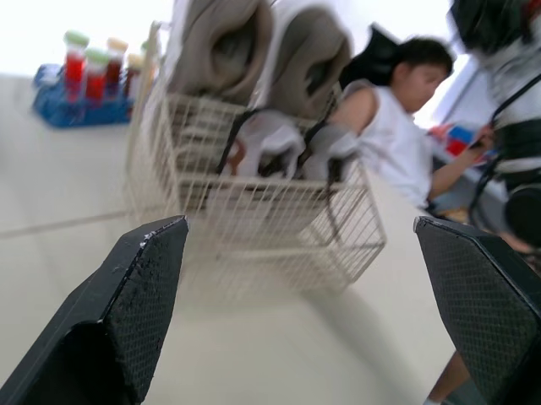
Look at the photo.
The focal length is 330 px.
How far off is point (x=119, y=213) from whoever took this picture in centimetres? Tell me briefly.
The z-distance from the camera to point (x=119, y=213) is 41.7 cm.
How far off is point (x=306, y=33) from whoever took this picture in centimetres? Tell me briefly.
The z-distance from the camera to point (x=306, y=33) is 33.8 cm.
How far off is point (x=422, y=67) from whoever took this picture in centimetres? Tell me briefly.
The z-distance from the camera to point (x=422, y=67) is 108.0 cm.
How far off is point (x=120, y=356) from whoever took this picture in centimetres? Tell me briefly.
The z-distance from the camera to point (x=120, y=356) is 6.1 cm.
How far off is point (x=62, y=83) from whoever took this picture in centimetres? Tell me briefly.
The z-distance from the camera to point (x=62, y=83) is 52.1 cm.
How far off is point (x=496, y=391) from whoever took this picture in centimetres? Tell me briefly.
The z-distance from the camera to point (x=496, y=391) is 6.6 cm.
